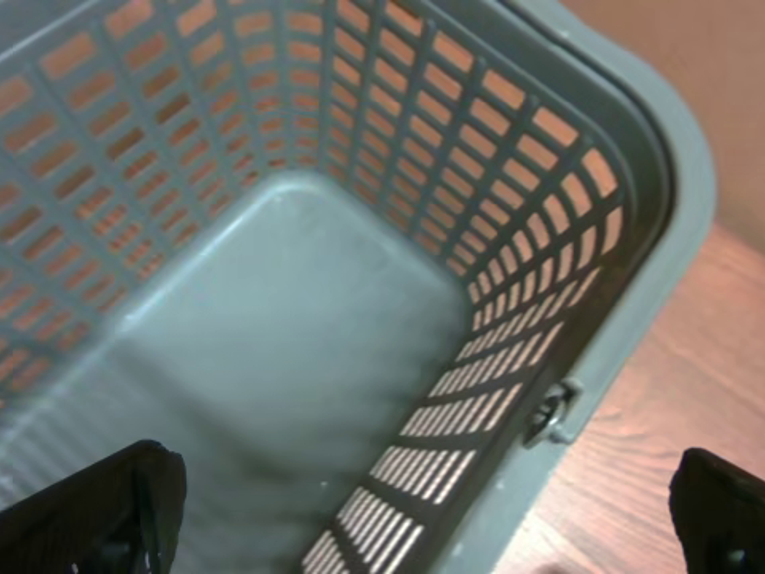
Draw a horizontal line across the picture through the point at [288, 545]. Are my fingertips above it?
yes
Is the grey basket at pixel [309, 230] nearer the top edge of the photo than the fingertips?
yes
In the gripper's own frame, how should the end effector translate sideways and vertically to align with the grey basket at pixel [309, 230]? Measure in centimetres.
left 10.1 cm, then down 8.6 cm
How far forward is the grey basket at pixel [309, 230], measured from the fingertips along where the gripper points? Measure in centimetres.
36.8 cm
